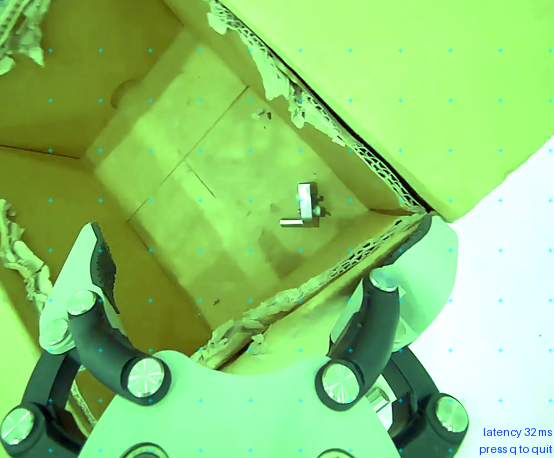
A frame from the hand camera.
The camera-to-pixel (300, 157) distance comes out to 10.5 inches.
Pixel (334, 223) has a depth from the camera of 10.6 inches.
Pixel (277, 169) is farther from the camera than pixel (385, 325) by 7.7 inches.
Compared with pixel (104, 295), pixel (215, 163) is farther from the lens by 7.9 inches.
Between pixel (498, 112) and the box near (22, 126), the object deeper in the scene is the box near (22, 126).
